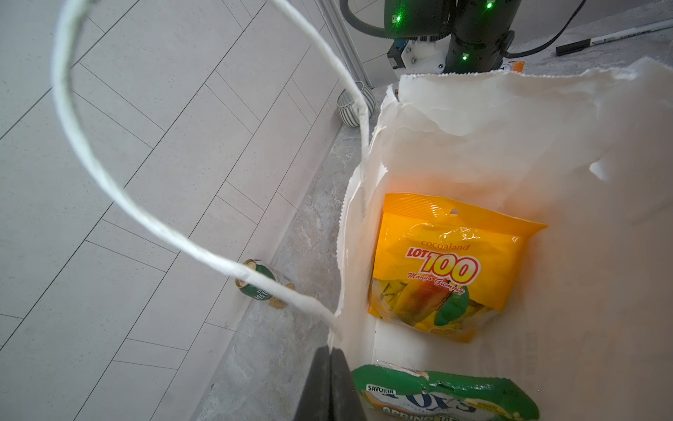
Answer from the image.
spatial distance the spot at pixel <323, 219> to the spot at pixel <198, 322> (centimeters):
35
distance between the spot at pixel <271, 21> and the spot at pixel <511, 290> (centimeters):
68
the spot at pixel <323, 219> vs the spot at pixel <511, 290> closest:
spot at pixel <511, 290>
farther one between the spot at pixel <271, 21> and the spot at pixel <519, 227>:
spot at pixel <271, 21>
distance between the spot at pixel <250, 101> and the spot at pixel <440, 215> (centimeters):
51
